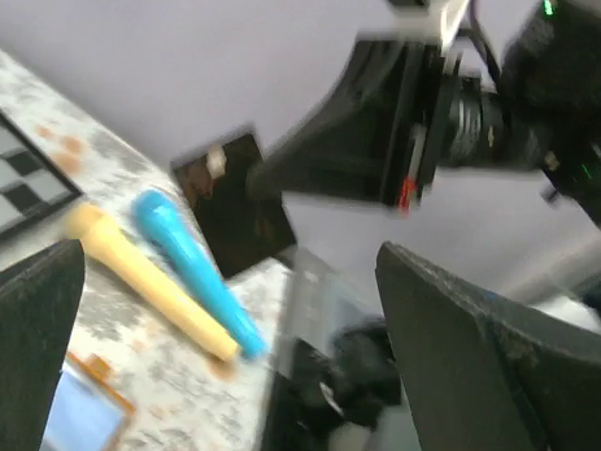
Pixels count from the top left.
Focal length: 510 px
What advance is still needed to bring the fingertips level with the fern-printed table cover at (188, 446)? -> about 3.8 cm
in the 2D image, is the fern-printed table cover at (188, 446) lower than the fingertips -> yes
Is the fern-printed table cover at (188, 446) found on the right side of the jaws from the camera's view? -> no
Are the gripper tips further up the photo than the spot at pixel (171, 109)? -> no
